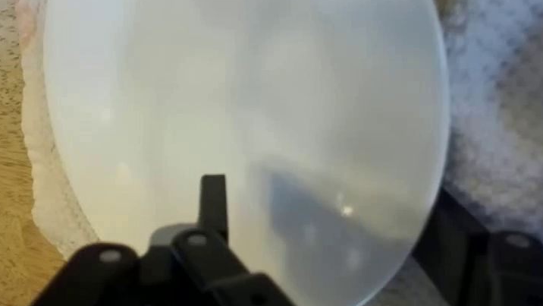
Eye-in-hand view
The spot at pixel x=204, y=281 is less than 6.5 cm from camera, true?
no
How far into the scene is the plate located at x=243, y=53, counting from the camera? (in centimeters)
approximately 17.2 cm
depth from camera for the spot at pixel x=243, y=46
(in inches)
approximately 6.8 in
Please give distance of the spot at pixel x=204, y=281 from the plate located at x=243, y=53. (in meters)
approximately 0.088 m
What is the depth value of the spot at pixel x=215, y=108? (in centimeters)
approximately 18.5 cm
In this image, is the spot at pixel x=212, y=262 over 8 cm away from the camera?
yes
